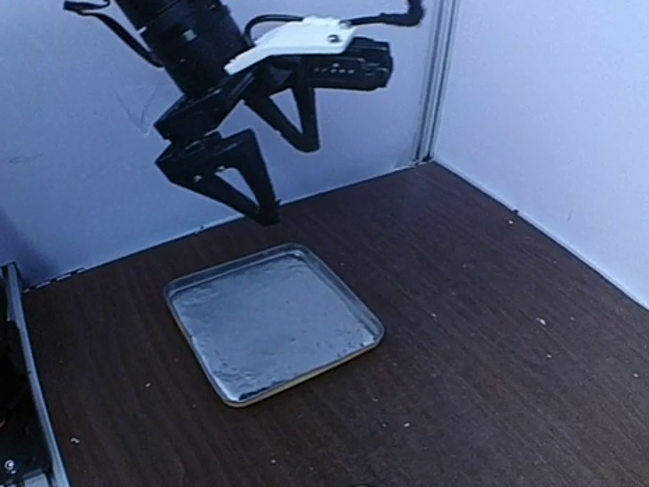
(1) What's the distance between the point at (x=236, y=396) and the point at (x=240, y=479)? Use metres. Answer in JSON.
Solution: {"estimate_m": 0.082}
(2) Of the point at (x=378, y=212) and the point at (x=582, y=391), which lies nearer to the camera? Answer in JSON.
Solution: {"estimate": "point at (x=582, y=391)"}
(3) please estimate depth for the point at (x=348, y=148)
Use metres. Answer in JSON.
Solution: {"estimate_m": 0.778}
